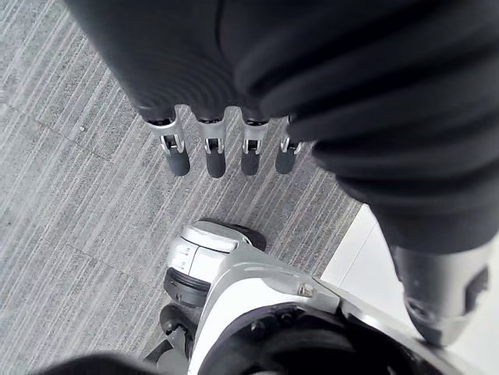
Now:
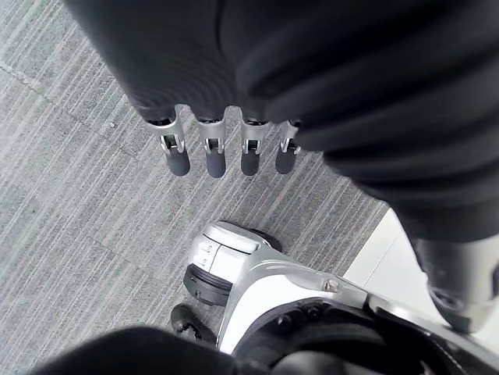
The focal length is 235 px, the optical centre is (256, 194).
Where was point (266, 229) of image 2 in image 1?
[249, 223]
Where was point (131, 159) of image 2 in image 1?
[105, 163]
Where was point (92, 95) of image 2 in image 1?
[58, 100]
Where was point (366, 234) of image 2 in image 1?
[347, 221]
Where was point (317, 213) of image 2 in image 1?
[299, 204]
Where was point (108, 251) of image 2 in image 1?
[90, 258]
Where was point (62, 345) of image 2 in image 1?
[52, 356]
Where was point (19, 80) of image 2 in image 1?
out of view
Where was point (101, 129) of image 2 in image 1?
[71, 134]
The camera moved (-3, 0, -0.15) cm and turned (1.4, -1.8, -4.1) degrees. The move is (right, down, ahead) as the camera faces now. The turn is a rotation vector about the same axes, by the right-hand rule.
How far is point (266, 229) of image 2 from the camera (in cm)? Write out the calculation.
Same point in image 1: (249, 223)
Lens distortion: small
Without the rotation = (249, 223) rotated by (-1.4, 1.8, 4.1) degrees = (254, 229)
Parallax in x = 254 - 266 = -12 px
Pixels from centre = 254 - 256 = -2 px
Depth = (focal length * move right - pixels from centre * move ahead) / parallax = (235 * (-3) - (-2) * (-0.15)) / (-12) = (-705 - 0.3) / (-12) = -705.3 / (-12) = 58.8 cm
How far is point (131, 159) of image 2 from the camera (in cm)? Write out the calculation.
Same point in image 1: (105, 163)
Lens distortion: small
Without the rotation = (105, 163) rotated by (-1.4, 1.8, 4.1) degrees = (118, 159)
Parallax in x = 118 - 131 = -13 px
Pixels from centre = 118 - 256 = -138 px
Depth = (focal length * move right - pixels from centre * move ahead) / parallax = (235 * (-3) - (-138) * (-0.15)) / (-13) = (-705 - 20.7) / (-13) = -725.7 / (-13) = 55.8 cm
